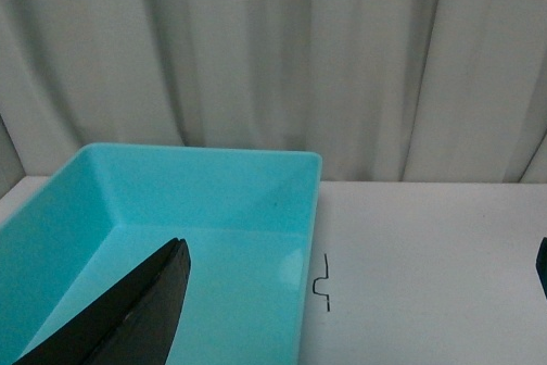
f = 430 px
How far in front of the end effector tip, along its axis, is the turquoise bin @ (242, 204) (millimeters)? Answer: Around 295mm
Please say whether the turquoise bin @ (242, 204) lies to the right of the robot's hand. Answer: No
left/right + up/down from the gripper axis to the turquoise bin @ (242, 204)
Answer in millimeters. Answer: Left: 88mm; down: 212mm
